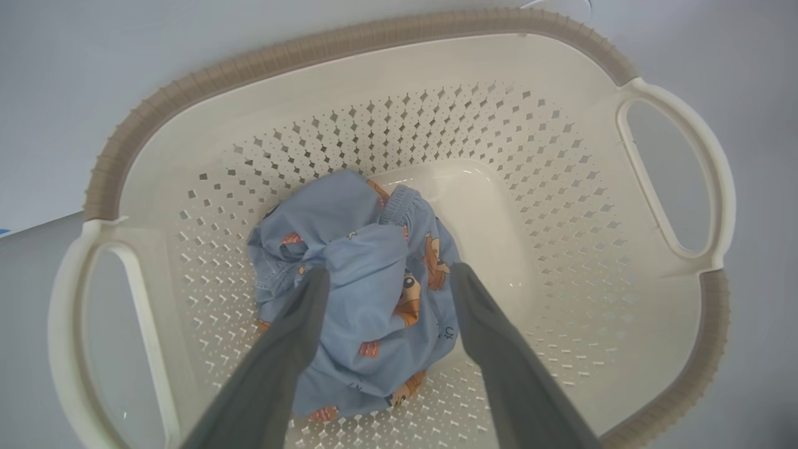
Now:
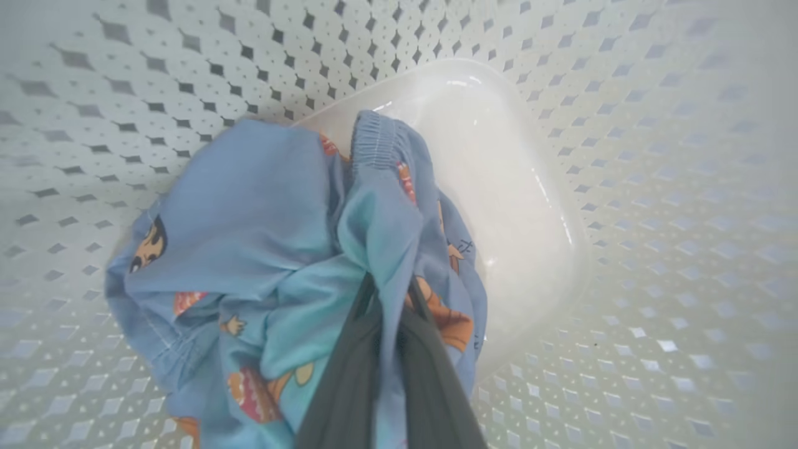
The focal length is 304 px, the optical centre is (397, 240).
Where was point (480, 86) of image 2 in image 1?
[475, 177]
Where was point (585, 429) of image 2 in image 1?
hidden
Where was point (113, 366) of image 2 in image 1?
[234, 276]
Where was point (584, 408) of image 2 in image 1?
hidden
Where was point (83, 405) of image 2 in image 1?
[220, 285]
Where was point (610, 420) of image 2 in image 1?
hidden
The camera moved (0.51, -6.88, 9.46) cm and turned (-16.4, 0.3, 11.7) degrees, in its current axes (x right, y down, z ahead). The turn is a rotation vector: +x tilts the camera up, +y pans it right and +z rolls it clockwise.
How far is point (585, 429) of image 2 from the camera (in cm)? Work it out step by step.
In image 1: hidden, so can't triangulate
Depth by eye ≈ 13.6 cm
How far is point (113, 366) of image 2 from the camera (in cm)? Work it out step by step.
In image 1: (234, 276)
Lens distortion: too large to triangulate
Depth by eye ≈ 12.7 cm
